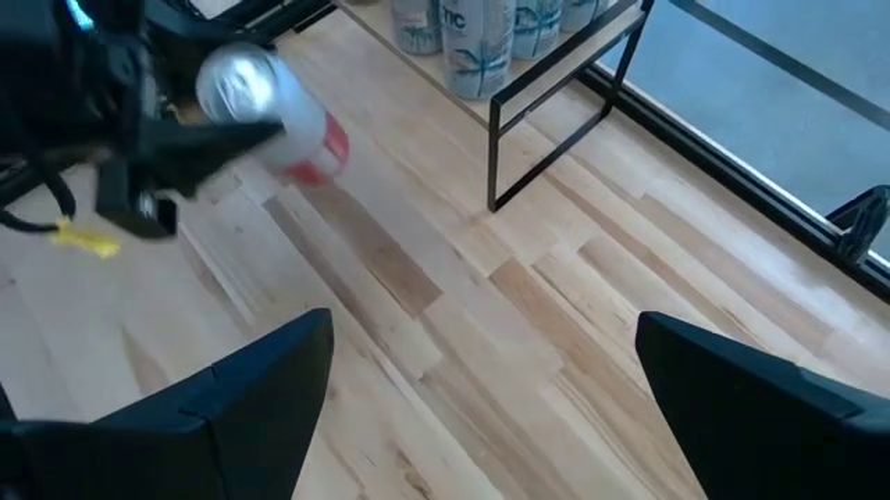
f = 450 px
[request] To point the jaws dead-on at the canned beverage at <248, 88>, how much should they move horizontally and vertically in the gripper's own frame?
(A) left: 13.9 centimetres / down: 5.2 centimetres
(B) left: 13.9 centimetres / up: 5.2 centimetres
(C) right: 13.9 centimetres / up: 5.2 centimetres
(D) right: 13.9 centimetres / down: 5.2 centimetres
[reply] (B)
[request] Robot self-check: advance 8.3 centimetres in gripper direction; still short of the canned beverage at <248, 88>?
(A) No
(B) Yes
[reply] (B)
